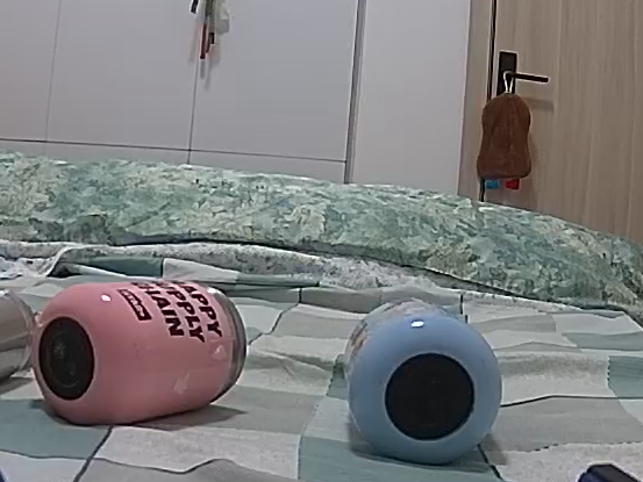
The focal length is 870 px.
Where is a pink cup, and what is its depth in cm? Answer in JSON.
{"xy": [120, 352], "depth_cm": 45.1}
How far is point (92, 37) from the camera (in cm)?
237.7
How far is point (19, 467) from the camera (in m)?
0.362
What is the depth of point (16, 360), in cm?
53.0
